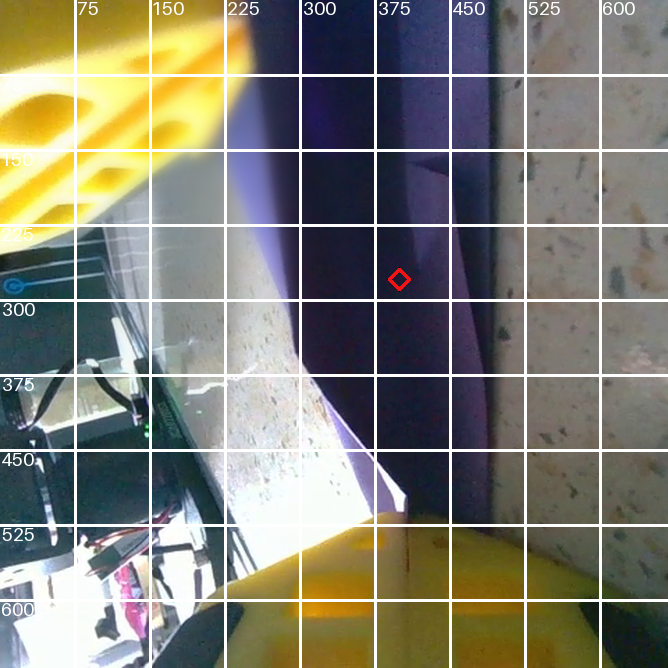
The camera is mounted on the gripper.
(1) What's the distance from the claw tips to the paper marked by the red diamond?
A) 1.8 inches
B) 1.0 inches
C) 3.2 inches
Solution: A
